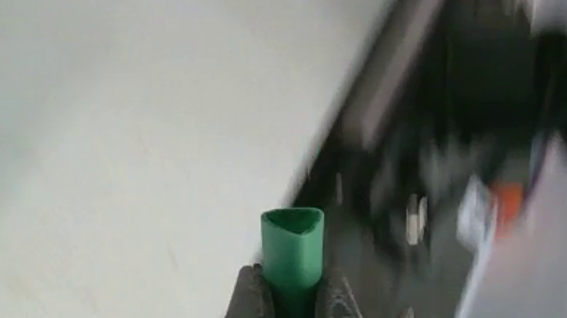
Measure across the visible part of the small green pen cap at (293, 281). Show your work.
Real size ≈ 1.1 cm
Edge pixels: (265, 281), (320, 281)
Size in pixels = 320 - 265 = 55 px
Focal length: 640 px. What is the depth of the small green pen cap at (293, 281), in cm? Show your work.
Distance = focal length × real size / size in pixels = 640 × 1.1 / 55 = 12.8 cm
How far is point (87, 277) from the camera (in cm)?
21.7
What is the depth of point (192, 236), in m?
0.25
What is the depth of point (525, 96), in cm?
30.4
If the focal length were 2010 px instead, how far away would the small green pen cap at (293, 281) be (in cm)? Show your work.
Distance = focal length × real size / size in pixels = 2010 × 1.1 / 55 = 40.2 cm
